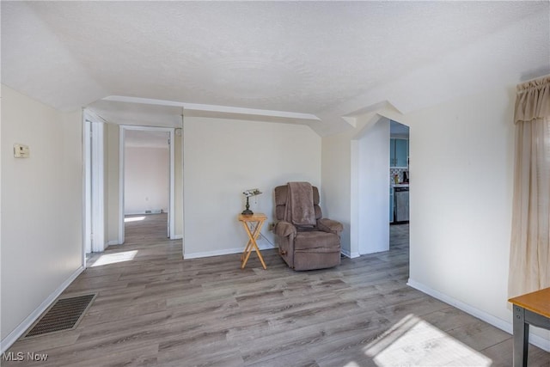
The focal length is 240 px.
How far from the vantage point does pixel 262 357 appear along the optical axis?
1.72 m

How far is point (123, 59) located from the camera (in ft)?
6.73

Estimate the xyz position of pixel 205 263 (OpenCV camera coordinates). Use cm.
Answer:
(-106, 123, 361)

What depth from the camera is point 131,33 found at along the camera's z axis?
1.67 m

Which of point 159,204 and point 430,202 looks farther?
point 159,204

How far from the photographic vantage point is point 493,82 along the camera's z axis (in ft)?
6.54

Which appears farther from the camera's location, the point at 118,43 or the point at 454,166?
the point at 454,166

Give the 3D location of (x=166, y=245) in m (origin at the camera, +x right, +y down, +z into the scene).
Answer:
(-2.09, 1.19, 4.52)

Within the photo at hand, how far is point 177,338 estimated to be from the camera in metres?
1.92

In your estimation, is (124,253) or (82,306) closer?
(82,306)

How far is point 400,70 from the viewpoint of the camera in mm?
2221

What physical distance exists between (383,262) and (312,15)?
342cm

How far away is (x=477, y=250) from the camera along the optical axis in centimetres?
218

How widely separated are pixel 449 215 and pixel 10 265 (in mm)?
3944

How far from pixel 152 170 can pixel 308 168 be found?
6.22 m

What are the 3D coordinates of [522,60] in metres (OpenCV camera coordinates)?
(1.83, -0.90, 1.73)

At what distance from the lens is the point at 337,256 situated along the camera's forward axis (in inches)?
131

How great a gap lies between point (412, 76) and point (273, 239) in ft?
10.6

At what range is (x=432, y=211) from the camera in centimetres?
262

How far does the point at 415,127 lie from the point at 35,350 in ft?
13.4

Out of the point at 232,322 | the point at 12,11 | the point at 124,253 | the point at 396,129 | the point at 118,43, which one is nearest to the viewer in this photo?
the point at 12,11

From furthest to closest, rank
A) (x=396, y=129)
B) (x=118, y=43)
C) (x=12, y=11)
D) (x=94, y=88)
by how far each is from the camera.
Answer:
1. (x=396, y=129)
2. (x=94, y=88)
3. (x=118, y=43)
4. (x=12, y=11)

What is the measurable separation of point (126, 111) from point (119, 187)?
1.64 metres
